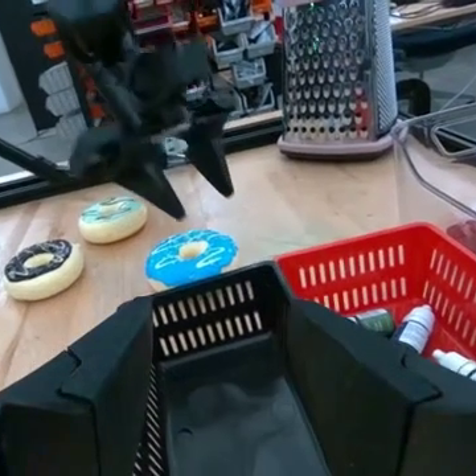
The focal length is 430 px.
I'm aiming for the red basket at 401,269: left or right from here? The answer is right.
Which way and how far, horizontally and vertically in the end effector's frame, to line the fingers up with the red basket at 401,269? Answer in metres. It's 0.147 metres right and 0.069 metres down.
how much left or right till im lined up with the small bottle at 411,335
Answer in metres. Maybe 0.132 metres right.
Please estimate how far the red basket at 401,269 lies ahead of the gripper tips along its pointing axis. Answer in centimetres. Around 17.9 centimetres to go.
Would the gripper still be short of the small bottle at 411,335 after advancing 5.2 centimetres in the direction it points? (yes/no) Yes
